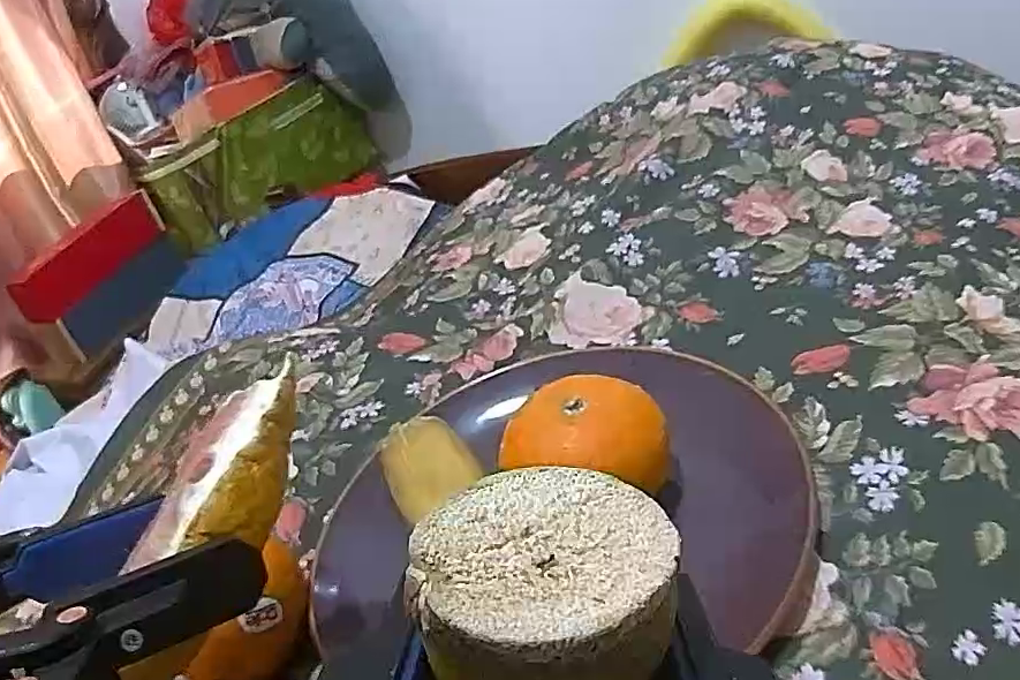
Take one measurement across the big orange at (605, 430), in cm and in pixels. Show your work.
Actual span ≈ 5.8 cm
Edges: (513, 415), (669, 441)
Span in pixels = √((669 − 513)² + (441 − 415)²) = 158 px
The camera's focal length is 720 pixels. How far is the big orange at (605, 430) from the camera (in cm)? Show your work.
Depth = focal length × actual span / span in pixels = 720 × 5.8 / 158 = 26.4 cm
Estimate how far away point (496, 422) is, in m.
0.33
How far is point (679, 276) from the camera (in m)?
0.40
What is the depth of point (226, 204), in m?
1.53
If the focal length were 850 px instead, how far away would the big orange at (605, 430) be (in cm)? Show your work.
Depth = focal length × actual span / span in pixels = 850 × 5.8 / 158 = 31.2 cm
